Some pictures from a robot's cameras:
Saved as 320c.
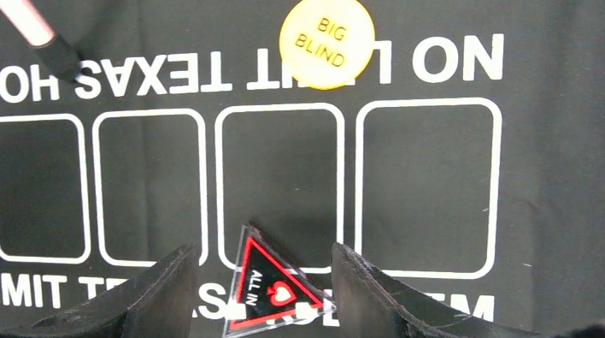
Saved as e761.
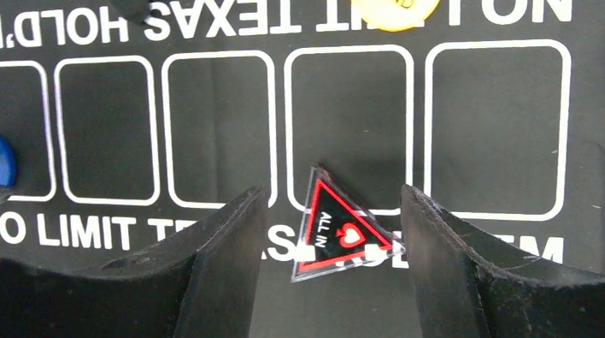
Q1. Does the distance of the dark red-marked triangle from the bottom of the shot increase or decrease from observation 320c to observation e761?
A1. Increase

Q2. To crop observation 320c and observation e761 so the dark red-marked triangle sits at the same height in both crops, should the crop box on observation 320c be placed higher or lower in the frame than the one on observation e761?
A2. Lower

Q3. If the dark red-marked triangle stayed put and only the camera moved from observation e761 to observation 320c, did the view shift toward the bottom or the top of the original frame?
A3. The top

